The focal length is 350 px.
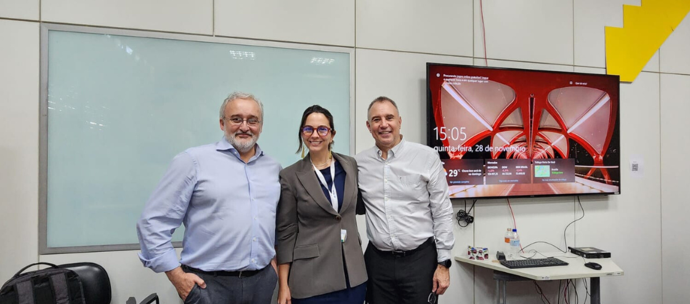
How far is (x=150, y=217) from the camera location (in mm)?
1516

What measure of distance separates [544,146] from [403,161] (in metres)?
1.76

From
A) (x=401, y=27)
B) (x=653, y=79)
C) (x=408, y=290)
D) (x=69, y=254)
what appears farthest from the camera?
(x=653, y=79)

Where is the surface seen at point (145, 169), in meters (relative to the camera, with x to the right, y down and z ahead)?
(-1.37, 0.12, 2.43)

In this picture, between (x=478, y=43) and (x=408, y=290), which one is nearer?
(x=408, y=290)

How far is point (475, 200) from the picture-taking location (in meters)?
2.98

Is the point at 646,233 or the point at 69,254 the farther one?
the point at 646,233

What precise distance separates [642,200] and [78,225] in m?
4.71

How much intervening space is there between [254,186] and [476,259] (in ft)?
6.54

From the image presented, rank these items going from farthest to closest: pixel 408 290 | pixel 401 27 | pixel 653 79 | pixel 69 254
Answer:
1. pixel 653 79
2. pixel 401 27
3. pixel 69 254
4. pixel 408 290

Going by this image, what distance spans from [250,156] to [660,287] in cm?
408

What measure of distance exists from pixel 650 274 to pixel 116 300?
15.0 ft

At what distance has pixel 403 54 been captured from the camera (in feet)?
9.45

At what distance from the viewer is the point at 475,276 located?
2984 millimetres

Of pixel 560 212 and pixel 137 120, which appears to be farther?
pixel 560 212

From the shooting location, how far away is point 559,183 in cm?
307

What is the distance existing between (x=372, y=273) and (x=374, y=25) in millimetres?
1907

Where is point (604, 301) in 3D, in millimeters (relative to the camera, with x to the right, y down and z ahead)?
(2405, 1387, 3293)

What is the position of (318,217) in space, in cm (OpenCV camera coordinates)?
(-13, 31, 168)

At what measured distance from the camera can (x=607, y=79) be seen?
3.20 metres

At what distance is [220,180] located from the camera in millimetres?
1620

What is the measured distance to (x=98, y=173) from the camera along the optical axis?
2350 millimetres

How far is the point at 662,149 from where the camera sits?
11.2ft
